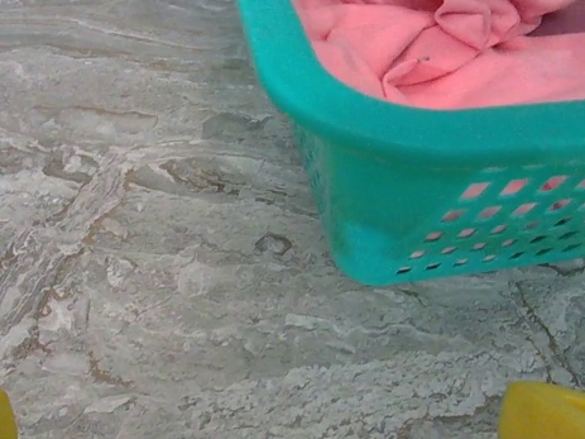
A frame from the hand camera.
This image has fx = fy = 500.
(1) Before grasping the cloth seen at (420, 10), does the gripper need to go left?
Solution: no
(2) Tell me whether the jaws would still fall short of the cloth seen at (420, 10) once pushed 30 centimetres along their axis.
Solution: no
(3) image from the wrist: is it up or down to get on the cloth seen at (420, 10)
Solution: Go up to aim at the cloth seen at (420, 10).
